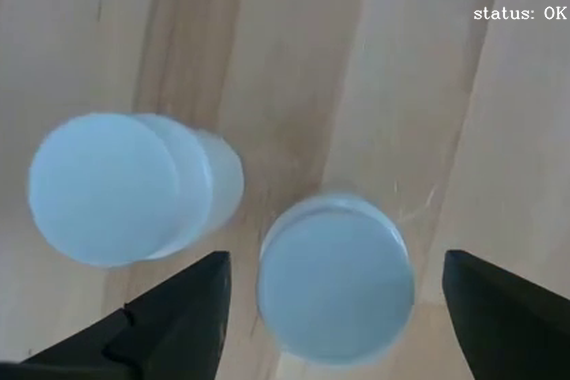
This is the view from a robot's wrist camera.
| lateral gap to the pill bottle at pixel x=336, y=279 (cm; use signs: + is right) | -0.4 |
